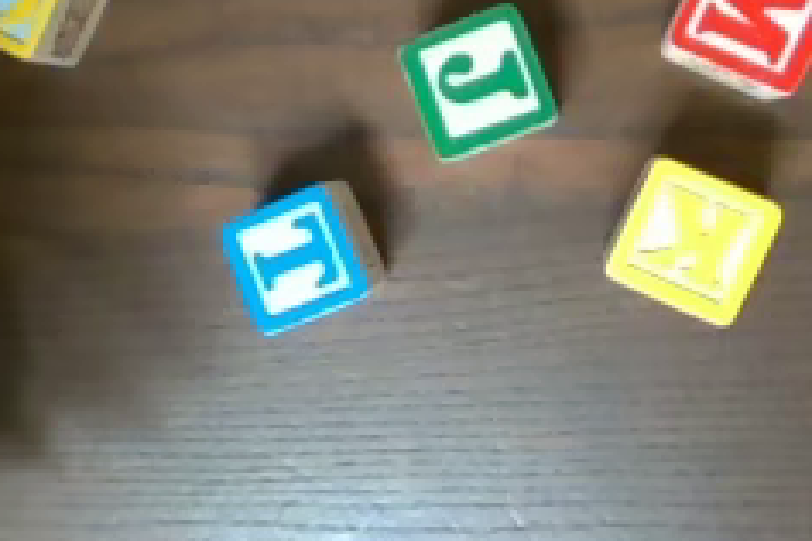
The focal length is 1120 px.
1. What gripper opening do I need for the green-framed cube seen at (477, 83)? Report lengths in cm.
3.0 centimetres
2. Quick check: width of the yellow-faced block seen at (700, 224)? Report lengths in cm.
3.1 centimetres
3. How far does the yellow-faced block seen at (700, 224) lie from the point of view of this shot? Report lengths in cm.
25.0 centimetres
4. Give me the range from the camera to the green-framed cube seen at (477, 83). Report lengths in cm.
26.4 centimetres
